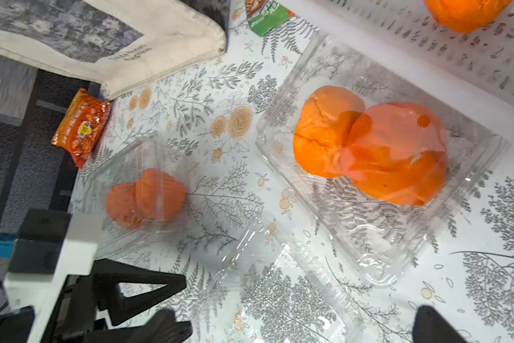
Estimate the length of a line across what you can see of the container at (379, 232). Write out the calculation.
Physical span: about 22.0 cm
Edge pixels: (272, 102), (448, 218)
Span in pixels = sqrt((448 - 272)^2 + (218 - 102)^2) = 211 px
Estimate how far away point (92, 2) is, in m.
0.39
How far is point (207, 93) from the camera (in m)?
0.45
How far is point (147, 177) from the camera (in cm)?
39.7
